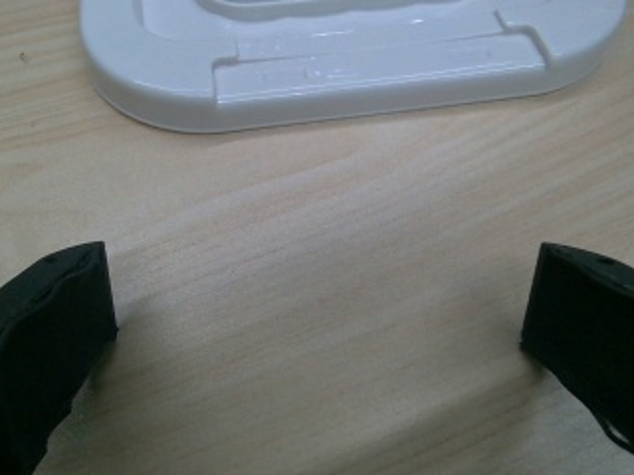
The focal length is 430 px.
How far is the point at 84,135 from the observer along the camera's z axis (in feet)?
0.384

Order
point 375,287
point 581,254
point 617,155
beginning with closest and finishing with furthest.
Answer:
point 581,254
point 375,287
point 617,155

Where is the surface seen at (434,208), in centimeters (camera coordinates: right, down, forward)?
(3.0, -0.8, 11.5)

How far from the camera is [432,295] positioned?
10.4cm

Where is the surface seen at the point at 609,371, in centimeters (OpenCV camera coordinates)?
(4.7, 2.2, 7.4)

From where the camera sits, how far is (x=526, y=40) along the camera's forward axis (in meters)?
0.128

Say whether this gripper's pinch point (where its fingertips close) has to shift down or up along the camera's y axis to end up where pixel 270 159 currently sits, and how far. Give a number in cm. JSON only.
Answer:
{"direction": "up", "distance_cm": 2.8}

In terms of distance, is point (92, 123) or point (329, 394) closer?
point (329, 394)

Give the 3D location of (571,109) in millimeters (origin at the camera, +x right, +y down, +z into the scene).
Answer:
(75, -38, 133)

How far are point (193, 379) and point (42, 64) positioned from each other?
111 millimetres

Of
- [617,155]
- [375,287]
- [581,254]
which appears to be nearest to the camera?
[581,254]

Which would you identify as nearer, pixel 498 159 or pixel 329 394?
pixel 329 394

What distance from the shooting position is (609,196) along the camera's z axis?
0.121 m

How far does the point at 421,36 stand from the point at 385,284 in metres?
0.075

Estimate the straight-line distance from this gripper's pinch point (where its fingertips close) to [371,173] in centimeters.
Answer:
2.8

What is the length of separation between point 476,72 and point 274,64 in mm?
56

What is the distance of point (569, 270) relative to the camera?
0.079 m

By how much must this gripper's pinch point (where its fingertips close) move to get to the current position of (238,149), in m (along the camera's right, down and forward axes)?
(-0.022, -0.031, 0.005)

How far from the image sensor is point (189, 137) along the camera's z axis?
119 millimetres

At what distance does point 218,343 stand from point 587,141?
0.116m

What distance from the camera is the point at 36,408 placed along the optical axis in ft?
0.193

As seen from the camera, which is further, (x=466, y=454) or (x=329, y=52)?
(x=329, y=52)

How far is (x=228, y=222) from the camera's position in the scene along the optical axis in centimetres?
10.8

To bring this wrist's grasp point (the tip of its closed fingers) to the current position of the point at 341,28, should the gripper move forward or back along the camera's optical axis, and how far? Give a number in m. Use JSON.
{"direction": "forward", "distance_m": 0.018}

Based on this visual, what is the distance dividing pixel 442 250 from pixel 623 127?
0.232ft

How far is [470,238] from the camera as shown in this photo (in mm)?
112

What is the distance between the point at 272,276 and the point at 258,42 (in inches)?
2.72
